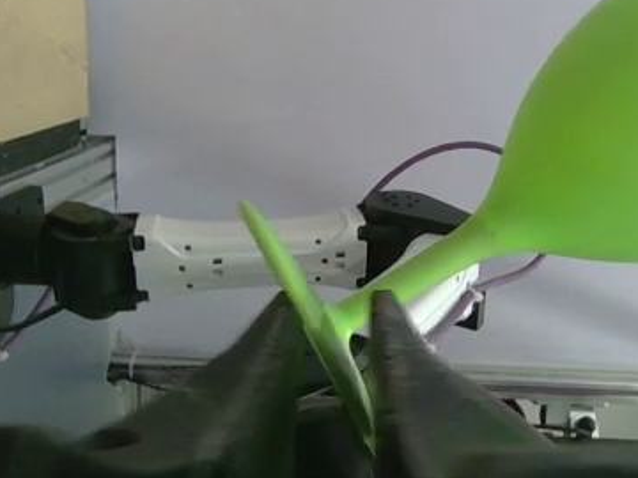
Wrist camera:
1. Distance of point (394,186) from the lens?
1: 34.1 inches 2: 51.8 inches
1
2. ok so point (112,275) and point (94,190), which one is further away from the camera in this shot
1: point (112,275) 2: point (94,190)
2
3. how far past point (546,124) is point (43,135), depth-wise
1: 32.3 inches 2: 22.9 inches
2
4. Point (502,301) — depth?
1: 35.4 inches 2: 7.0 inches 3: 12.0 inches 4: 20.6 inches
1
5. Distance, point (43,135) to point (546,124)?
1: 95.9 inches 2: 41.1 inches 3: 62.8 inches 4: 26.9 inches
4
